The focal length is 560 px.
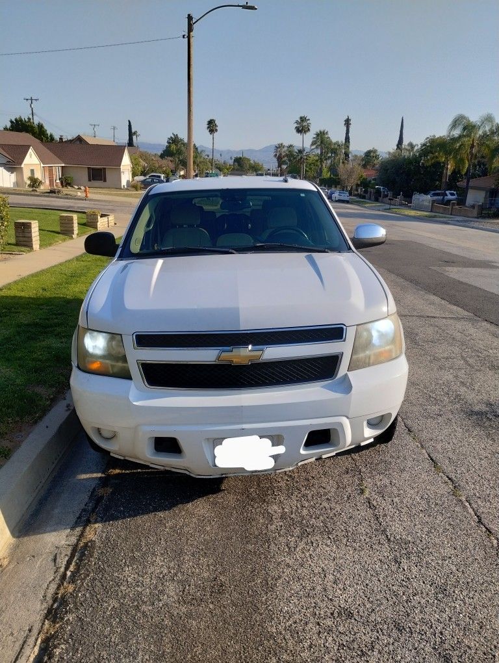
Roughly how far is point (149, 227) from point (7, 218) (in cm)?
701

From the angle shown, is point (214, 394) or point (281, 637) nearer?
point (281, 637)

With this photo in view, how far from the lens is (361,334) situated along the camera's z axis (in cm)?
300

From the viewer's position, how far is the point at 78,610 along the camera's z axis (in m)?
2.49

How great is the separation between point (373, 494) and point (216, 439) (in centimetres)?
119

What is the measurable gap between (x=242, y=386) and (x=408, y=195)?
68.0 meters

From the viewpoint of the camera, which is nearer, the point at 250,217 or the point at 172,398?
the point at 172,398

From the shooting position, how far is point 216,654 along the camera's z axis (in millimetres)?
2256

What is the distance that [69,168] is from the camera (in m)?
62.1

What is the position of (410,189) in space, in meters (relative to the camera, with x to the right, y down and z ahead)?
(18.99, -16.69, 65.31)

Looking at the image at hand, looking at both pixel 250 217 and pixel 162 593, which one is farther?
pixel 250 217

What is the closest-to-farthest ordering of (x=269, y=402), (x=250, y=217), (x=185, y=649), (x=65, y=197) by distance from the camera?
(x=185, y=649), (x=269, y=402), (x=250, y=217), (x=65, y=197)

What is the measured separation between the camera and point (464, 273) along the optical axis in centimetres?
1223

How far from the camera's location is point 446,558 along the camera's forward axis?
2.82 metres

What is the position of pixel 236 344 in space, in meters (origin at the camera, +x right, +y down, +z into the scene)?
(-0.06, 0.07, 2.81)

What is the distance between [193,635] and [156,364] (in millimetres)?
1260

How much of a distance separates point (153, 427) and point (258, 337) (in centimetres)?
70

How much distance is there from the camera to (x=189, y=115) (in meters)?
23.9

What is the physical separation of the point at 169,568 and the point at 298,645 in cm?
76

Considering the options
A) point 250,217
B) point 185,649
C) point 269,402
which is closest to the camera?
point 185,649

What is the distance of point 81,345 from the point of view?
10.1 ft

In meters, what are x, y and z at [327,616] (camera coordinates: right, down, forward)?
(0.35, 1.26, 2.46)

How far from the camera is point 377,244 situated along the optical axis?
4.95 metres
